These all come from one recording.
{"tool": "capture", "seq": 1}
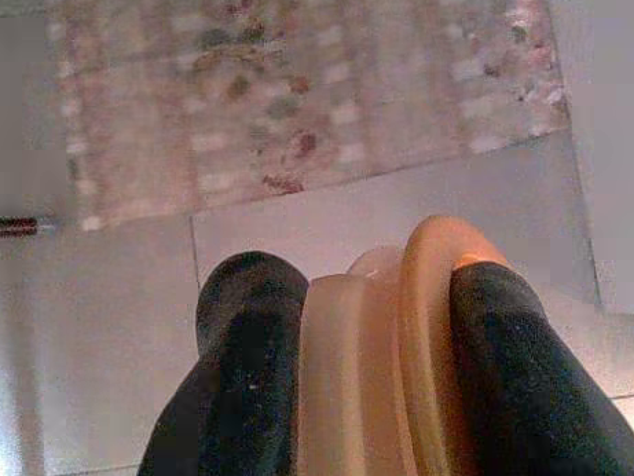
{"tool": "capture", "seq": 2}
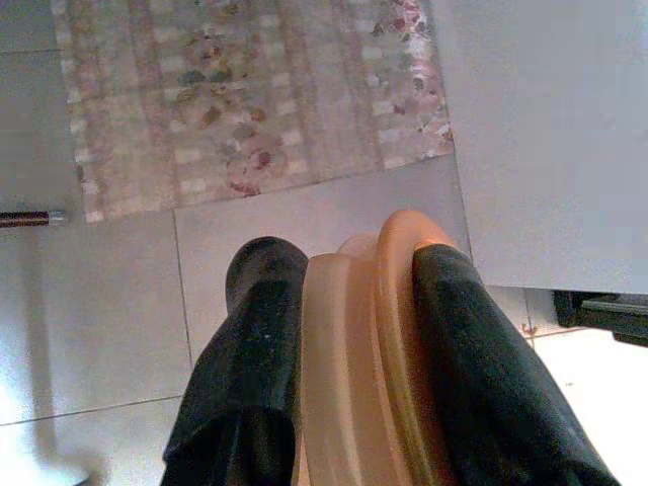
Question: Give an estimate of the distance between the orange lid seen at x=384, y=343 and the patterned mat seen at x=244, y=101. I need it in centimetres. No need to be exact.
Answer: 67

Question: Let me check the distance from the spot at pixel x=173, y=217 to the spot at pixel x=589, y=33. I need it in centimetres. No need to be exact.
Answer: 58

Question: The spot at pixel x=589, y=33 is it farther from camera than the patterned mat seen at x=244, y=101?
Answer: No.

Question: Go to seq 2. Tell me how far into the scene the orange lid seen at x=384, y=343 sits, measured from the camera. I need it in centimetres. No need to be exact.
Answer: 7

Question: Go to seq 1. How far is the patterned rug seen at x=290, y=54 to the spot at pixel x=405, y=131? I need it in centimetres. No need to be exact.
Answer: 17

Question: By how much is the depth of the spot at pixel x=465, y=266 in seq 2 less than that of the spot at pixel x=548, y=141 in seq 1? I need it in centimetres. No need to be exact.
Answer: 60

